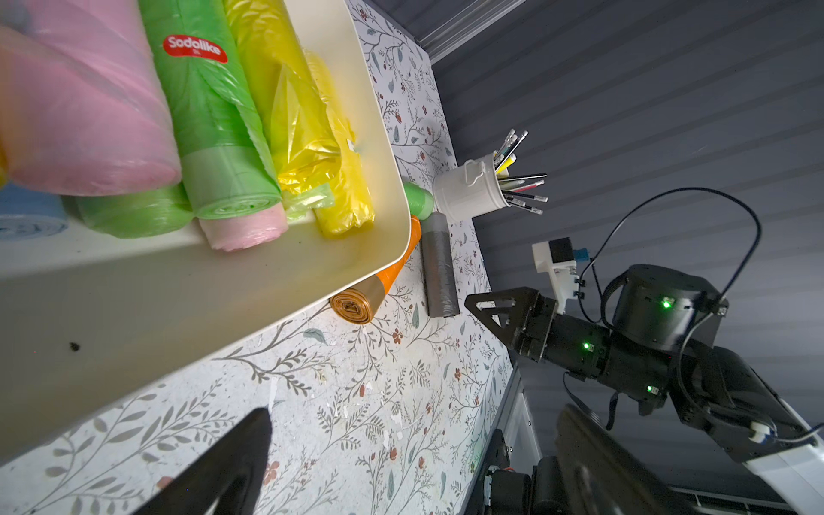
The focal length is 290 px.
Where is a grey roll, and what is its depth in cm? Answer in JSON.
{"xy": [436, 249], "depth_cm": 41.9}
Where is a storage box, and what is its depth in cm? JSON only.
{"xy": [152, 301], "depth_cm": 16.9}
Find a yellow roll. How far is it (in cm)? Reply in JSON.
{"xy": [350, 213], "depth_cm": 26.4}
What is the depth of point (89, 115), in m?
0.096
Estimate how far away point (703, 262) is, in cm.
50.7
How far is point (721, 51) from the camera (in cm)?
44.9
